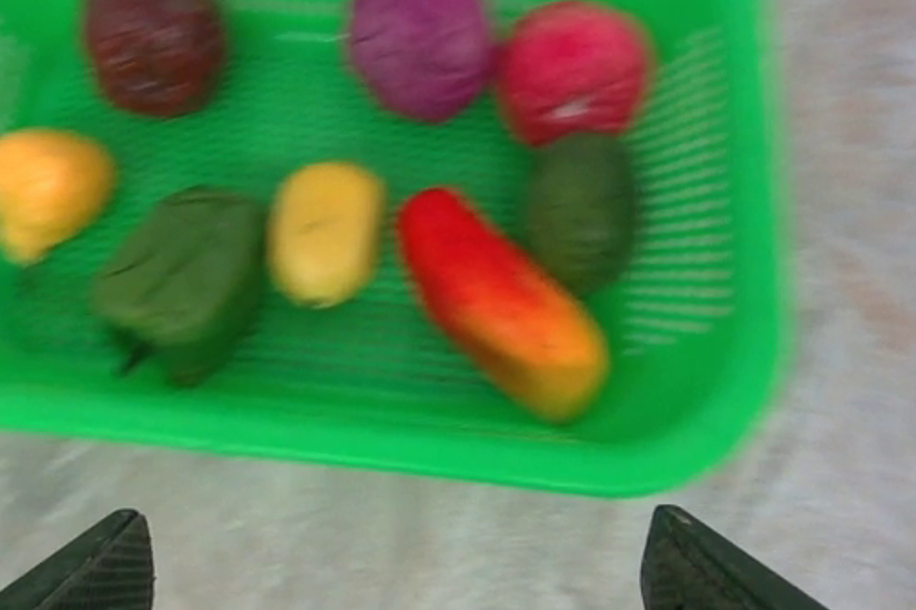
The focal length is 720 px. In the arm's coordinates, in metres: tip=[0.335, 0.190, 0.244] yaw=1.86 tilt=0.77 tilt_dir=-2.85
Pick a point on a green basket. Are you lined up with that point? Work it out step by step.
Green basket: at (341, 454)
Spot straight below the gripper: (397, 529)
Error right in the picture ≈ -0.018 m
Error up in the picture ≈ 0.025 m
Picture right, in the arm's axes = (cos(yaw), sin(yaw)) = (cos(1.86), sin(1.86)) = (-0.285, 0.958)
Picture up, in the arm's axes = (-sin(yaw), cos(yaw)) = (-0.958, -0.285)
Move = error right · picture right + error up · picture up = -0.018 · (-0.285, 0.958) + 0.025 · (-0.958, -0.285) = (-0.019, -0.024) m
New position = tip + move = (0.335, 0.190) + (-0.019, -0.024) = (0.316, 0.166) m
Length of the move = √((-0.019)² + (-0.024)²) = 0.031 m
Lined up (within 0.02 m)? 0.031 ≥ 0.02, so no
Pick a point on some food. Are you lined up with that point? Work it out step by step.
Food: at (321, 232)
Spot straight below the gripper: (397, 529)
Error right in the picture ≈ -0.032 m
Error up in the picture ≈ 0.122 m
Picture right, in the arm's axes = (cos(yaw), sin(yaw)) = (cos(1.86), sin(1.86)) = (-0.285, 0.958)
Picture up, in the arm's axes = (-sin(yaw), cos(yaw)) = (-0.958, -0.285)
Move = error right · picture right + error up · picture up = -0.032 · (-0.285, 0.958) + 0.122 · (-0.958, -0.285) = (-0.108, -0.065) m
New position = tip + move = (0.335, 0.190) + (-0.108, -0.065) = (0.227, 0.125) m
Length of the move = √((-0.108)² + (-0.065)²) = 0.126 m
Lined up (within 0.02 m)? 0.126 ≥ 0.02, so no
